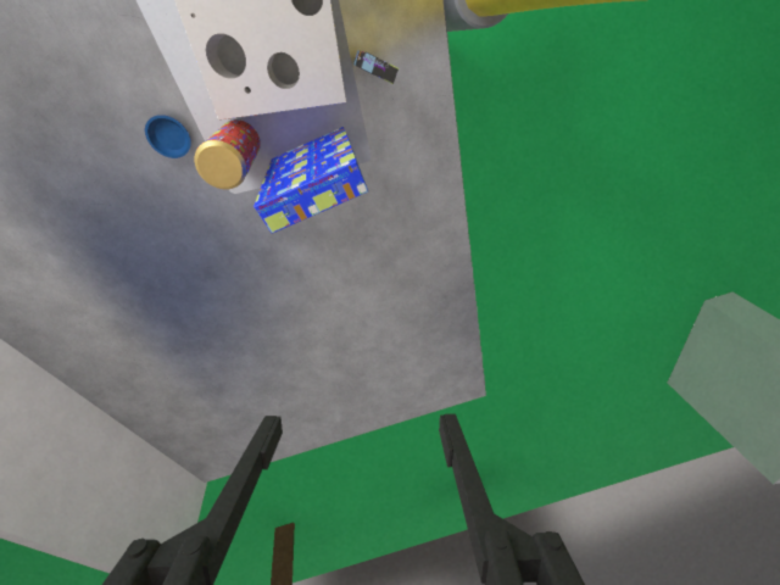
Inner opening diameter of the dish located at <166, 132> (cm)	4.7
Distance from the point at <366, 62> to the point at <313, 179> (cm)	15.2
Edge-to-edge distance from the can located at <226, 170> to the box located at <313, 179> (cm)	1.9
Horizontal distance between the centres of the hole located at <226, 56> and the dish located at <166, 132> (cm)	14.0
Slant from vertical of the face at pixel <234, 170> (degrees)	89
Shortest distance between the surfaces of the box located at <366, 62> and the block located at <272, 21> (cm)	2.0
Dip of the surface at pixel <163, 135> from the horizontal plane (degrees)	1
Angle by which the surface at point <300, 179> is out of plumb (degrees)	1
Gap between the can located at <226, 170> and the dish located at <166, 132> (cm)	3.6
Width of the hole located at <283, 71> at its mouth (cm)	3.6
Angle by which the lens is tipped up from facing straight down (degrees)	38
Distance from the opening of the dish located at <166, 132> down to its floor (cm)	0.9
